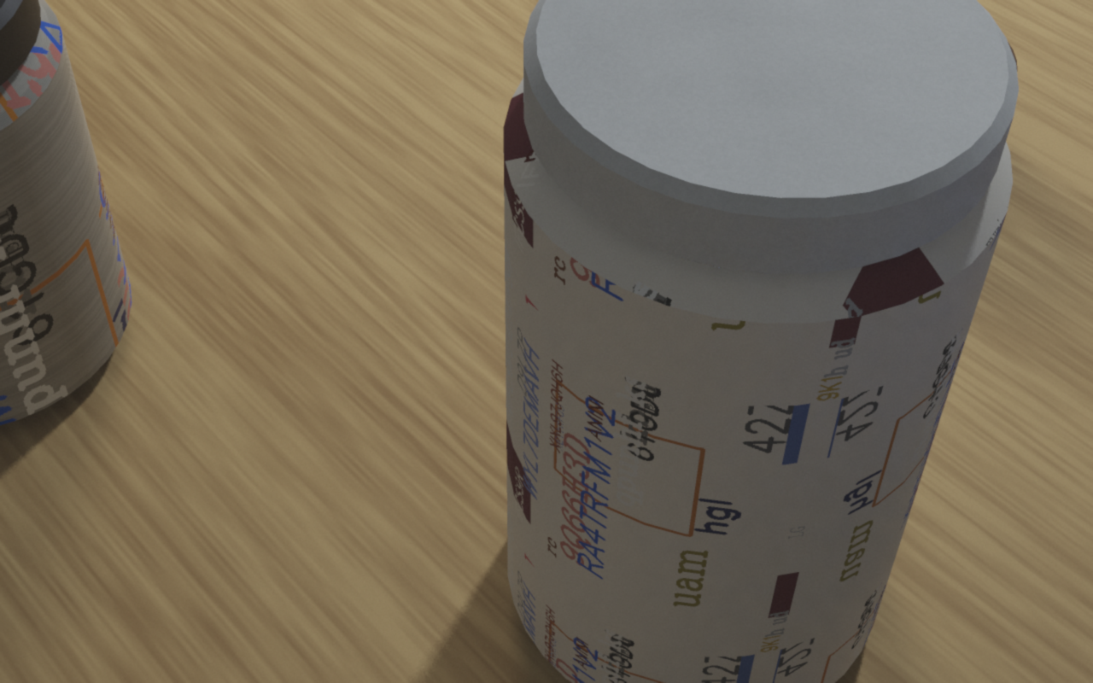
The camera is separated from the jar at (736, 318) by 22.2 cm.
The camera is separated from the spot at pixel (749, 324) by 22.2 cm.
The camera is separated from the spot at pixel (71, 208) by 34.6 cm.
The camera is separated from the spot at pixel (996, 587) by 34.4 cm.
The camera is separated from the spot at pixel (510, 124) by 25.0 cm.
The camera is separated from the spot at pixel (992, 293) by 40.8 cm.
